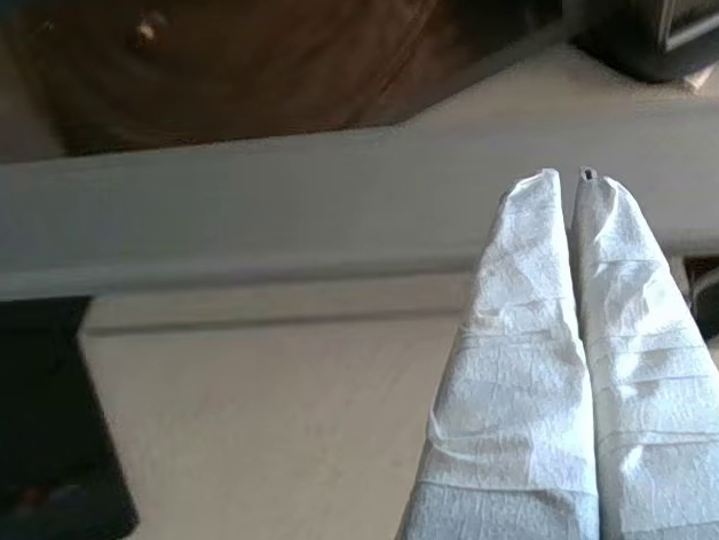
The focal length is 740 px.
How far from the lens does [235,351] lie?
1.593 ft

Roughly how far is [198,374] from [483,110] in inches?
9.58

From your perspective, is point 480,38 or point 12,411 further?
point 12,411

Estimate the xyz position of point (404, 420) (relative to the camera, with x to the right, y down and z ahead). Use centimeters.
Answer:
(2.8, 8.9, 44.7)

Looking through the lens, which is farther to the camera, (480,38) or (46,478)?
(46,478)

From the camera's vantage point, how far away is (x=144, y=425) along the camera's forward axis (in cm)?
50.3

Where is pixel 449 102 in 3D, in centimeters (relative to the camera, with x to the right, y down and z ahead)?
(5.6, -10.4, 45.6)

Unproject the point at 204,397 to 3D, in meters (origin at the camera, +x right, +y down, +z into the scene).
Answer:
(-0.094, 0.079, 0.491)

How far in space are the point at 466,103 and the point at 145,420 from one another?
28.5 cm

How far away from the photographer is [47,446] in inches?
20.67

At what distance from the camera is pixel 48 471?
20.60 inches

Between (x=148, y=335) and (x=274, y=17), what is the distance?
0.22 metres

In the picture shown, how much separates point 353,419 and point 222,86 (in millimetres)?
211

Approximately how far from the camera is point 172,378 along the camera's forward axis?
19.63 inches

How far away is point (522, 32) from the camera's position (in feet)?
1.30

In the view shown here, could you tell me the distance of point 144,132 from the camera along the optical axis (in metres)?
0.46

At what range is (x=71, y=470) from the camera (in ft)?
1.70

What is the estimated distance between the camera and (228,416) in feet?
1.59

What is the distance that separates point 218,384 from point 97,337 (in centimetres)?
8.9

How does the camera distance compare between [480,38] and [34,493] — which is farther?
[34,493]

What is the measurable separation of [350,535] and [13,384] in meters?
0.25
